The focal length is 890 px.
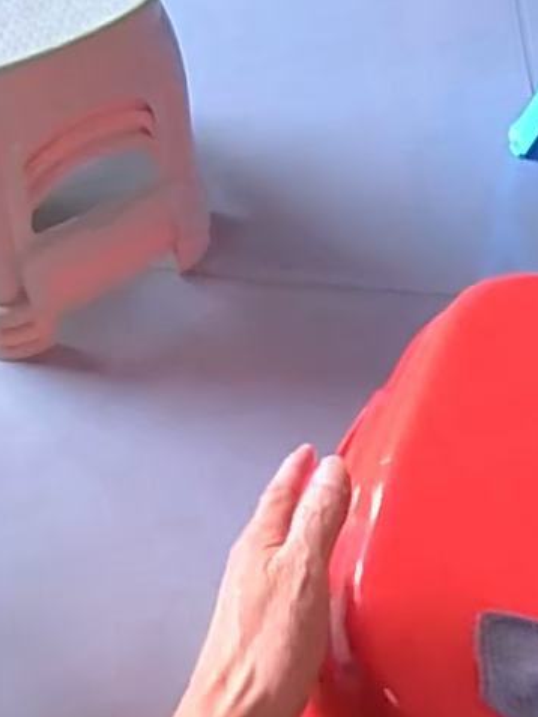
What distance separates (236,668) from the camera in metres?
0.365

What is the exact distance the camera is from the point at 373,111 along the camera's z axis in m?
2.066

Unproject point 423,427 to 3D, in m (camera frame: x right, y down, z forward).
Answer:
(0.080, 0.036, 0.474)

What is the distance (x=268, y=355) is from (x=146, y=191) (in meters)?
0.284

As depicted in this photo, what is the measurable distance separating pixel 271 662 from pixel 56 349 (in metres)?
0.686

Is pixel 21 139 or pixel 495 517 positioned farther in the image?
pixel 21 139

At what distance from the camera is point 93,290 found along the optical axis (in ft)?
3.215

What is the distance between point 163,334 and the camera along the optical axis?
1.059 metres

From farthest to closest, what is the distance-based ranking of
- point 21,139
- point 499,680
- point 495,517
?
point 21,139, point 495,517, point 499,680

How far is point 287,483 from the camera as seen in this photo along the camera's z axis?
1.472ft

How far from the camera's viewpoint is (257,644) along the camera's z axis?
36.7 cm

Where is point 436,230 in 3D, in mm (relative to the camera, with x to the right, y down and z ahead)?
(399, -308, 2131)

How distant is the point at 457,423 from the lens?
476mm

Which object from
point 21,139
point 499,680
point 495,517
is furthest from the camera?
point 21,139

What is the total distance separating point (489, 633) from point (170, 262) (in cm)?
69.5

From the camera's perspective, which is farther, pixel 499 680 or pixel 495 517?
pixel 495 517

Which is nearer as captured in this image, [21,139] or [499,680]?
[499,680]

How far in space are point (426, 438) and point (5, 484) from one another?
1.812 feet

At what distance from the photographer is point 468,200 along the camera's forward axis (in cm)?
211.3

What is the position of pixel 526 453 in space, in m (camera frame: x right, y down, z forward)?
(0.133, 0.048, 0.471)

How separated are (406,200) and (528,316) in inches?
66.06

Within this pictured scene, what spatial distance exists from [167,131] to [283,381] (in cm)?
36.1

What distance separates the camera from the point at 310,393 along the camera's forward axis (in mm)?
1113
